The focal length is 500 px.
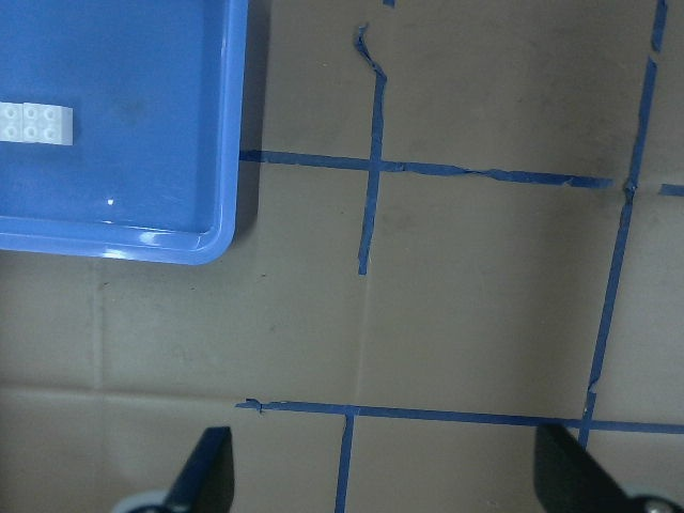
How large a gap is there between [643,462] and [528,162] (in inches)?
13.21

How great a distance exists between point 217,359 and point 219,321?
1.53 inches

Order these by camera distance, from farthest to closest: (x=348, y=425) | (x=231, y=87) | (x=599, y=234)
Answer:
(x=348, y=425) > (x=599, y=234) > (x=231, y=87)

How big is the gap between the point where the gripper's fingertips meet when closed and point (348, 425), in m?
0.35

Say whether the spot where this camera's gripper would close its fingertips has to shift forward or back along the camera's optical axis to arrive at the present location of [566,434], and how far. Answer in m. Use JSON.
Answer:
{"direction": "back", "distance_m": 0.025}

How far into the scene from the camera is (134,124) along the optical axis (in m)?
0.44

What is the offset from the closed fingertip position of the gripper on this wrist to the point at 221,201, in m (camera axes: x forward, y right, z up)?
(0.266, -0.117, 0.105)

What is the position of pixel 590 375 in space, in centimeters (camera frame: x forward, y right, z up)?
(49.1, 24.4, -11.8)

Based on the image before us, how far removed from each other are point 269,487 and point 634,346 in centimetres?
39.0

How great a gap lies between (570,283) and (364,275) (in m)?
0.20

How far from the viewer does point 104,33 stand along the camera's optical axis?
422mm

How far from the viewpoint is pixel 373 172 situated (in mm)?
449

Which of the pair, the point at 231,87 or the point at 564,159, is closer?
the point at 231,87

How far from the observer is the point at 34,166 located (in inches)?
17.40

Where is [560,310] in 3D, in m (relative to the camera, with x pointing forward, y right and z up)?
(0.478, 0.208, -0.052)

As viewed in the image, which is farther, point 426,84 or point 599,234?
point 599,234

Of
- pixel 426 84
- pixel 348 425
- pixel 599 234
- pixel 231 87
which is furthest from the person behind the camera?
pixel 348 425

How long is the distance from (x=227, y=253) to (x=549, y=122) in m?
0.32

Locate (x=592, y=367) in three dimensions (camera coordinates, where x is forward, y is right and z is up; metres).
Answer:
(0.489, 0.245, -0.109)

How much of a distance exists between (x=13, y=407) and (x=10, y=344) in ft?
0.22

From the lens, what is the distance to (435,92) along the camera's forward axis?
0.44 meters

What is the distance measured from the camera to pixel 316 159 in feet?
1.46

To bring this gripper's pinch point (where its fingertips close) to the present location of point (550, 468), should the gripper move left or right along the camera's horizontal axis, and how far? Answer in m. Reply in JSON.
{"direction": "right", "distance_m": 0.044}

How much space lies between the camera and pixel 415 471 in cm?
50.7

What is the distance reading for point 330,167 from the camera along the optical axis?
448 mm

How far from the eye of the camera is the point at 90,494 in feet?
1.66

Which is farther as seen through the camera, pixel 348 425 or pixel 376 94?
pixel 348 425
